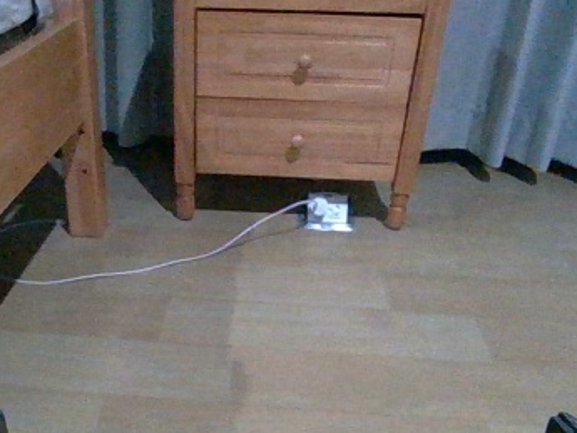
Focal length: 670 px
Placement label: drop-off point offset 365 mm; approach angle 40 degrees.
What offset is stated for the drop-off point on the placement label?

The stated offset for the drop-off point is 365 mm.

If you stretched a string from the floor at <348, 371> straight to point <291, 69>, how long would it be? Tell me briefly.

The vector from the floor at <348, 371> to point <291, 69> has a length of 0.536 metres.

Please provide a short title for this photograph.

Wooden Nightstand in a Bedroom

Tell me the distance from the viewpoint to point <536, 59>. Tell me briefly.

The camera sees point <536, 59> at a depth of 1.533 metres.

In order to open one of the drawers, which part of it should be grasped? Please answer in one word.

Knob

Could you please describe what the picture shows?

The picture shows a wooden cabinet with two visible drawers beside a wooden bed frame, with pale blue curtains behind it and a white cable running across the floor to a socket.

